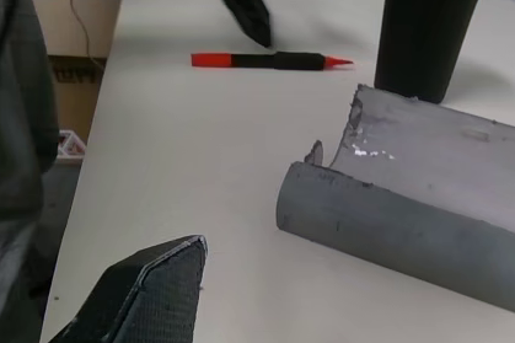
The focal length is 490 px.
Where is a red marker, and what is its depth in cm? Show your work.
Pixel: (282, 60)
Edge pixels: (192, 60), (349, 60)
Span in pixels = 349 - 192 = 157 px
Actual span ~ 14.4 cm
Depth = focal length * actual span / span in pixels = 490 * 14.4 / 157 = 44.9 cm
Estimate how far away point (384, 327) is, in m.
0.204
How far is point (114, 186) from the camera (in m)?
0.260
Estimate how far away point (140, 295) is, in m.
0.069
